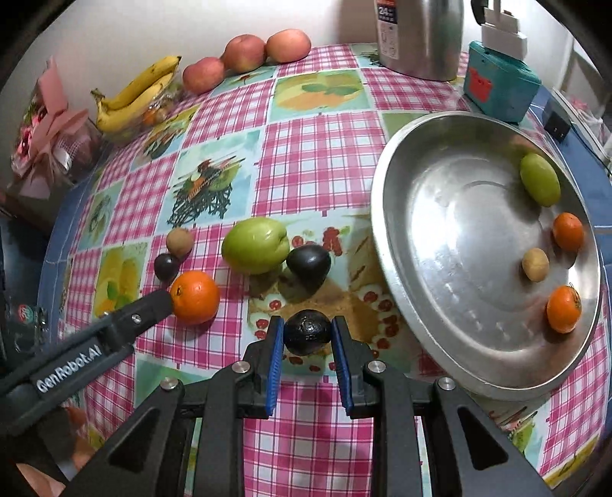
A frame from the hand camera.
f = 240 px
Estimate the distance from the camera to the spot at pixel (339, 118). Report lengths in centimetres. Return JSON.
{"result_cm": 20.6}
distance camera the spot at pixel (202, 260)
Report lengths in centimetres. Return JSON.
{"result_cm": 18.7}
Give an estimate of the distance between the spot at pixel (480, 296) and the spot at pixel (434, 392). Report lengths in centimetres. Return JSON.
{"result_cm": 10.6}
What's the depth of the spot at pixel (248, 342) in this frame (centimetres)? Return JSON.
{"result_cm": 15.6}
